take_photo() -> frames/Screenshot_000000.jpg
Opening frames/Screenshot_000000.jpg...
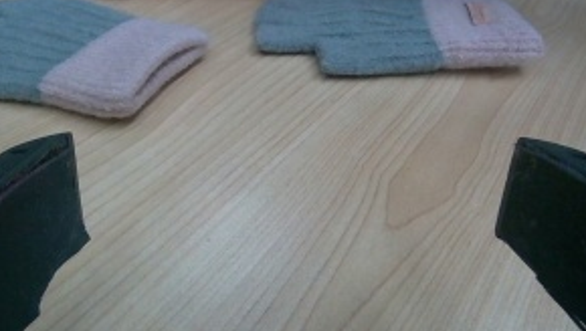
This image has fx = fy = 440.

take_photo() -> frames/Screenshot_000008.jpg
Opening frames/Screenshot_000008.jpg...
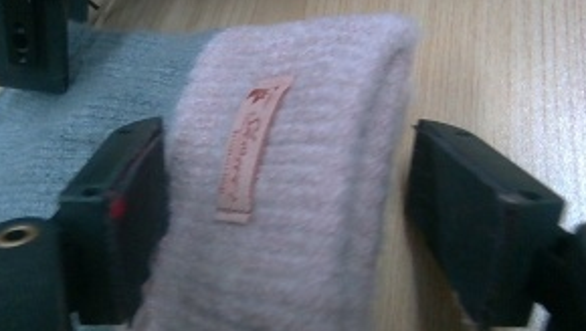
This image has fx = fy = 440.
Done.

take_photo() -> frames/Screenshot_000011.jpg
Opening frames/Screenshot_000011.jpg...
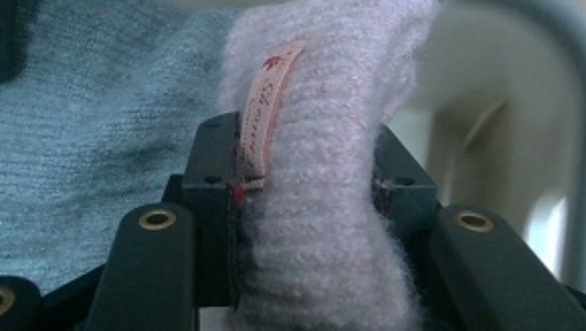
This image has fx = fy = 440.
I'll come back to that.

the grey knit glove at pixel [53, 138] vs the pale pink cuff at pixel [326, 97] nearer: The pale pink cuff.
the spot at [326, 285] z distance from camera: 77 millimeters.
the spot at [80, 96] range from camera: 111 millimeters.
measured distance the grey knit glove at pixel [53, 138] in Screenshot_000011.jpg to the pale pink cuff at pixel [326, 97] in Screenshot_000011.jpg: 72 millimeters.
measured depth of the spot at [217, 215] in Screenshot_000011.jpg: 74 millimeters.
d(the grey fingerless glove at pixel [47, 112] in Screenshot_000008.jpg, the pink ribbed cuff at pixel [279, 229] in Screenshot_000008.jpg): 115 millimeters.
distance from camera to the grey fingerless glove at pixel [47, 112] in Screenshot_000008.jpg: 154 millimeters.
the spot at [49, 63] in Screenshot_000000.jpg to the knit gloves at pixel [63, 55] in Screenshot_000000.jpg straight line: 9 millimeters.
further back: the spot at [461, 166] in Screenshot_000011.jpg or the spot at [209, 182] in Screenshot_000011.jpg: The spot at [461, 166] in Screenshot_000011.jpg.
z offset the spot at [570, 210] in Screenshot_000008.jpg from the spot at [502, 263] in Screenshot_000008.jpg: 29 millimeters.
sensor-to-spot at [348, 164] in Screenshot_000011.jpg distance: 80 millimeters.
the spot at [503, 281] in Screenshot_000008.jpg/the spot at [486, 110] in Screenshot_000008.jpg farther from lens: The spot at [486, 110] in Screenshot_000008.jpg.
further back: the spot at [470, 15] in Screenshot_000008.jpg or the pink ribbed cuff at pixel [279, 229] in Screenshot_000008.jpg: The spot at [470, 15] in Screenshot_000008.jpg.
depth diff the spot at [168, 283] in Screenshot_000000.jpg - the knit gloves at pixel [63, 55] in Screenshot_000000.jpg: -78 millimeters.
